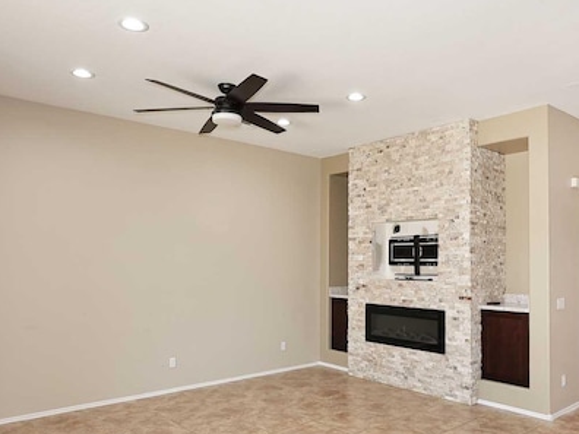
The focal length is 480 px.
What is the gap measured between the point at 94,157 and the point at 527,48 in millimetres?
4431

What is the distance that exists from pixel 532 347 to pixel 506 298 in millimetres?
969

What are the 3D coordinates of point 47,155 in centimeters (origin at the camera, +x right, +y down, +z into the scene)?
(-250, -62, 523)

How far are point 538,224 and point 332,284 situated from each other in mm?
3386

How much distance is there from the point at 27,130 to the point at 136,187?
1206 millimetres

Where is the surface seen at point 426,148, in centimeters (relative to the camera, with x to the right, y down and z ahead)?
(166, -82, 573)

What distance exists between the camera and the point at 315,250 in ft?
24.5

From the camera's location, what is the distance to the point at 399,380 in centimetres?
582

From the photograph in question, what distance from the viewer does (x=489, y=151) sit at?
555 cm

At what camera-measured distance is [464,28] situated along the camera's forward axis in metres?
3.30

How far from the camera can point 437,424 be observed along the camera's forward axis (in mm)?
4418

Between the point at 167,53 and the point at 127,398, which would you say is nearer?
the point at 167,53

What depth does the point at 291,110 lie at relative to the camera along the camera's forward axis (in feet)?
13.6

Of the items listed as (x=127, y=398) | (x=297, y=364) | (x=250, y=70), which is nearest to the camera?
(x=250, y=70)

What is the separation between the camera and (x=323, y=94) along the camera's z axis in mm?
4713

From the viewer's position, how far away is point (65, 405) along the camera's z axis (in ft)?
16.6

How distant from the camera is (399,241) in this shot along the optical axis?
608 centimetres

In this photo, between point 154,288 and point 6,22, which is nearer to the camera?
point 6,22

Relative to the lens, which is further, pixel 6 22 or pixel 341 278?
pixel 341 278

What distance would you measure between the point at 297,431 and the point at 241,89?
10.0 ft

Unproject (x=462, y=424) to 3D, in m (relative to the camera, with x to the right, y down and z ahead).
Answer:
(1.69, 2.03, 4.41)

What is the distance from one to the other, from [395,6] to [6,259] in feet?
14.1

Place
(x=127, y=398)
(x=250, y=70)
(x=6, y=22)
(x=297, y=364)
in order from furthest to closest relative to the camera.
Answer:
(x=297, y=364), (x=127, y=398), (x=250, y=70), (x=6, y=22)
